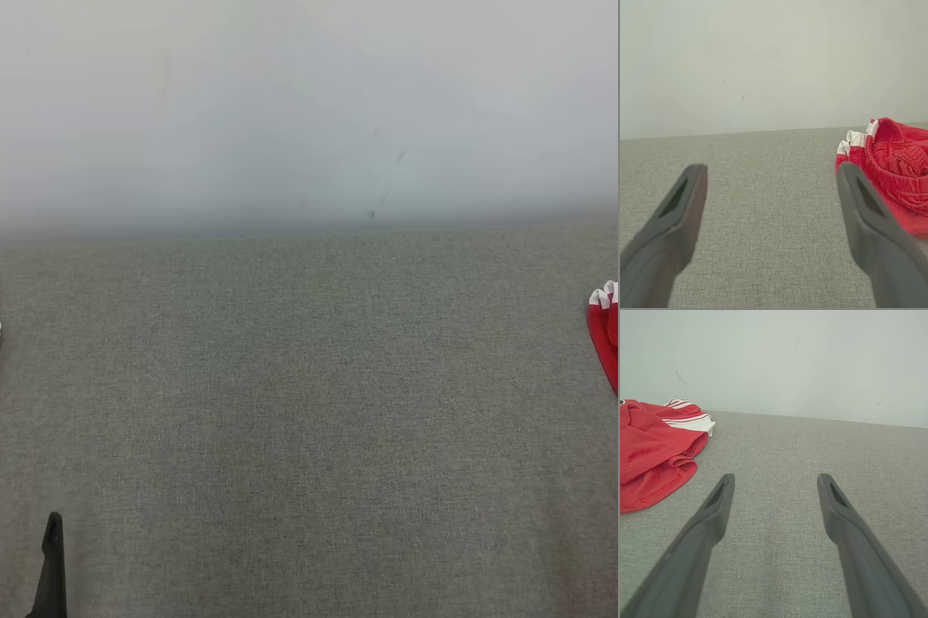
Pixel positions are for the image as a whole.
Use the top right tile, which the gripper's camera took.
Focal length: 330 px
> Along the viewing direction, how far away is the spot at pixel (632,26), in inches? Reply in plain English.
Around 21.9 inches.
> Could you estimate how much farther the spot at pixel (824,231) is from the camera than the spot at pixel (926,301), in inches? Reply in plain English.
Around 8.7 inches deeper.
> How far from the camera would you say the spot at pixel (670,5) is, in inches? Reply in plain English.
Around 21.2 inches.
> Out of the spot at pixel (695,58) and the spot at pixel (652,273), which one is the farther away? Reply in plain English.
the spot at pixel (695,58)
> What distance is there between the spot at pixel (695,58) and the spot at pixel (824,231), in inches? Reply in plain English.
~16.7 inches
